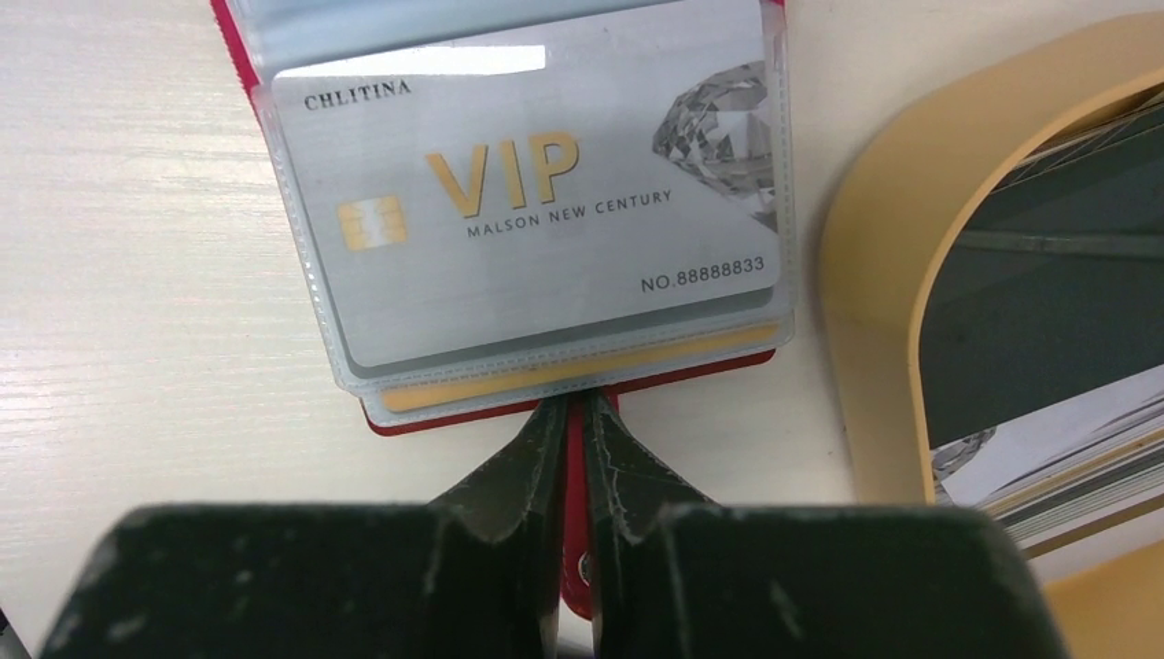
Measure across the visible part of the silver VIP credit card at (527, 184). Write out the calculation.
Actual span ≈ 8.6 cm
Opposite edges: (302, 224), (770, 142)
Span in pixels = √((770 − 302)² + (224 − 142)²) = 475 px
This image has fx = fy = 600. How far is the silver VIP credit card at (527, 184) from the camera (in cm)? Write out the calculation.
Depth = focal length × actual span ÷ span in pixels = 600 × 8.6 ÷ 475 = 10.9 cm
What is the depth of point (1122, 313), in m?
0.129
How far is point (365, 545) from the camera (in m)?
0.032
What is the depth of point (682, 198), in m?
0.110
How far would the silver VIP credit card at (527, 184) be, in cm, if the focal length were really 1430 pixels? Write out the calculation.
Depth = focal length × actual span ÷ span in pixels = 1430 × 8.6 ÷ 475 = 25.9 cm
